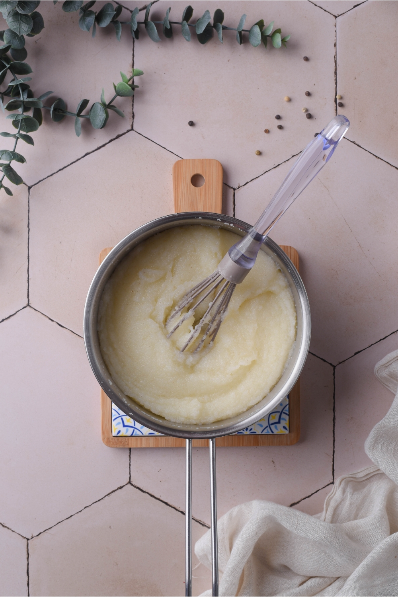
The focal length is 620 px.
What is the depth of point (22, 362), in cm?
58.0
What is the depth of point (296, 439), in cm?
56.6
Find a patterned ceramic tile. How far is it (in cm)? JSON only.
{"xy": [258, 428], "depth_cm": 56.1}
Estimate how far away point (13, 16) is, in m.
0.541
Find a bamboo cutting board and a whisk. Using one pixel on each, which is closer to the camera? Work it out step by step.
Bamboo cutting board: pixel (201, 198), depth ~ 56.1 cm
Whisk: pixel (253, 240), depth ~ 44.8 cm
Compare the depths: 44.8 < 56.1
Closer to the camera: whisk
